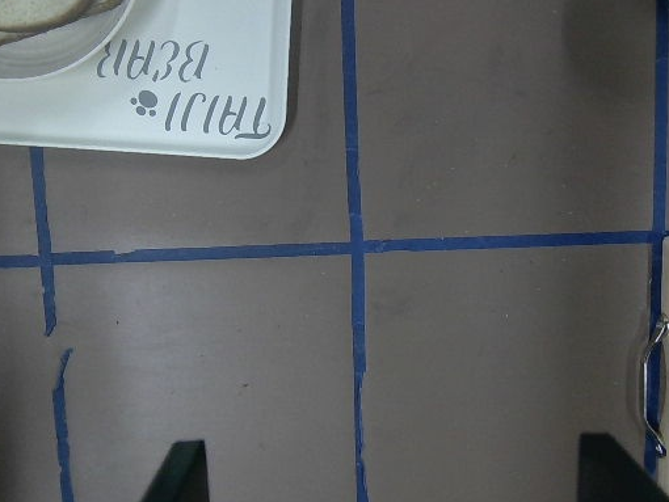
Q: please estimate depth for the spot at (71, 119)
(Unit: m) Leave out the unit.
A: 0.467
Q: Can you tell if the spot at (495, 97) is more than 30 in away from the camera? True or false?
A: false
